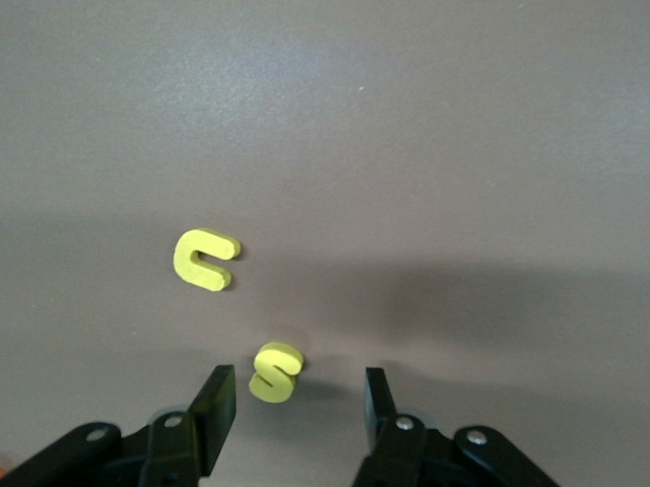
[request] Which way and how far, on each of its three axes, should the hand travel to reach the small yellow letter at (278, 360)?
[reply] left 0.4 in; up 0.4 in; forward 0.2 in
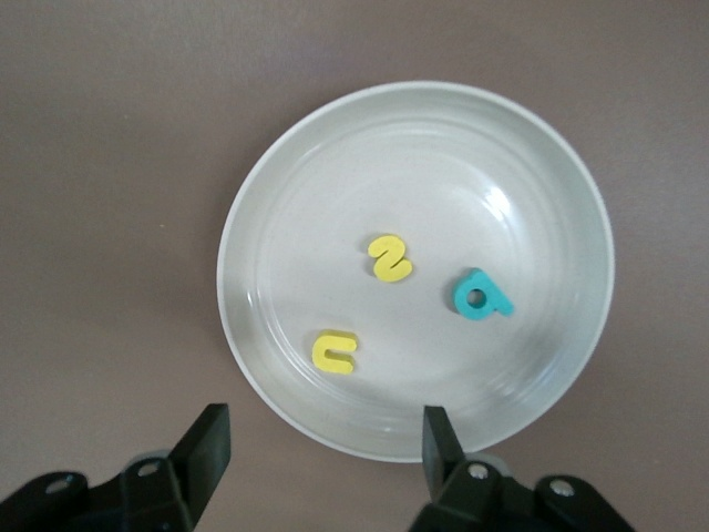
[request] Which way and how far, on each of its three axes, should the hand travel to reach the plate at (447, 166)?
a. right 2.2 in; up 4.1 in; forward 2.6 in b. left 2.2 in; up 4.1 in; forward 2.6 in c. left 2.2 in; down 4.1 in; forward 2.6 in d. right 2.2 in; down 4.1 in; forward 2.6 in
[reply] a. right 2.2 in; up 4.1 in; forward 2.6 in
